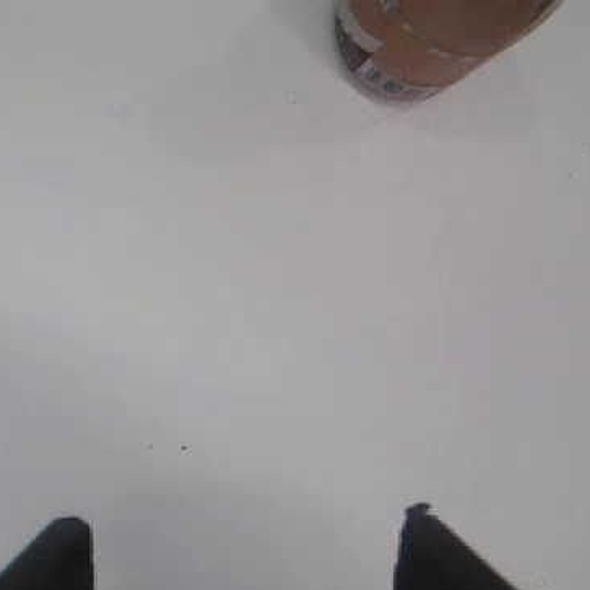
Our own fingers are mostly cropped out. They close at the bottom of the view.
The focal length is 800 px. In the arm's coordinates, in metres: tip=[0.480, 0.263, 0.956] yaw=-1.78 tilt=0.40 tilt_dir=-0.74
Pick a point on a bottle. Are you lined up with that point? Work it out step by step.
Bottle: pixel (405, 49)
Spot straight below the gripper: (136, 435)
Error right in the image ≈ 0.084 m
Error up in the image ≈ 0.132 m
Image right, in the arm's axes = (cos(yaw), sin(yaw)) = (cos(-1.78), sin(-1.78)) = (-0.208, -0.978)
Image up, in the arm's axes = (-sin(yaw), cos(yaw)) = (0.978, -0.208)
Move = error right × image right + error up × image up = 0.084 × (-0.208, -0.978) + 0.132 × (0.978, -0.208) = (0.112, -0.110) m
Target = tip + move = (0.480, 0.263) + (0.112, -0.110) = (0.592, 0.153) m
Distance to move = √(0.112² + (-0.110)²) = 0.157 m
Lined up (within 0.02 m)? 0.157 ≥ 0.02, so no
